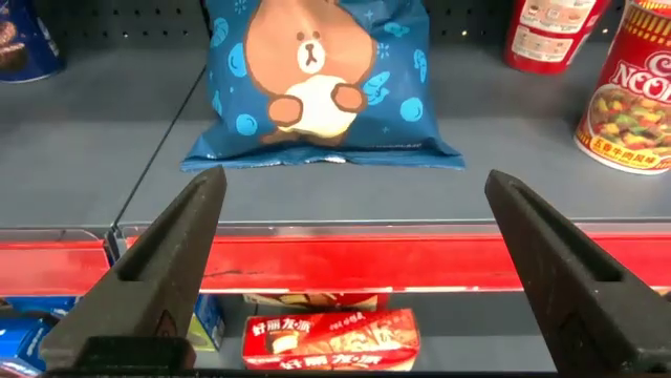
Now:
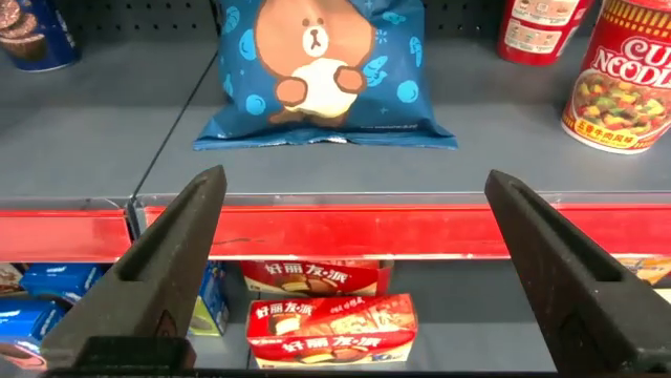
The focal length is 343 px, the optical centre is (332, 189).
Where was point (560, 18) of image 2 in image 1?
[571, 25]
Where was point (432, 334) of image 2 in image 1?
[434, 348]
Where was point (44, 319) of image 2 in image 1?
[31, 338]
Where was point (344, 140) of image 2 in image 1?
[343, 159]
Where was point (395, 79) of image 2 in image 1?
[398, 96]
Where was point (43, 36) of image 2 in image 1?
[23, 45]
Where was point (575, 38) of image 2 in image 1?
[586, 45]
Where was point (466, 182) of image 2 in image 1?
[473, 208]
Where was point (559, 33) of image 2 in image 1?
[570, 40]
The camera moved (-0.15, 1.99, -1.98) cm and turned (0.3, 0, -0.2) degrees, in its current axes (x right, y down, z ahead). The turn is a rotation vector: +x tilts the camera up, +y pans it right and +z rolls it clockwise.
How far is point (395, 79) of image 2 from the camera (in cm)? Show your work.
In image 1: (398, 96)
Lens distortion: small
Without the rotation = (398, 96) rotated by (-0.3, 0, 0.2) degrees = (398, 98)
Parallax in y = 98 − 79 = 19 px
Pixels from centre = 98 − 189 = -91 px
Depth = (focal length × move down − pixels from centre × move ahead) / parallax = (343 × 1.99 − (-91) × (-1.98)) / 19 = (682.57 − 180.18) / 19 = 502.39 / 19 = 26.4 cm
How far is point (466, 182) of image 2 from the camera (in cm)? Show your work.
In image 1: (473, 208)
Lens distortion: small
Without the rotation = (473, 208) rotated by (-0.3, 0, 0.2) degrees = (473, 210)
Parallax in y = 210 − 182 = 28 px
Pixels from centre = 210 − 189 = 21 px
Depth = (focal length × move down − pixels from centre × move ahead) / parallax = (343 × 1.99 − 21 × (-1.98)) / 28 = (682.57 − (-41.58)) / 28 = 724.15 / 28 = 25.9 cm
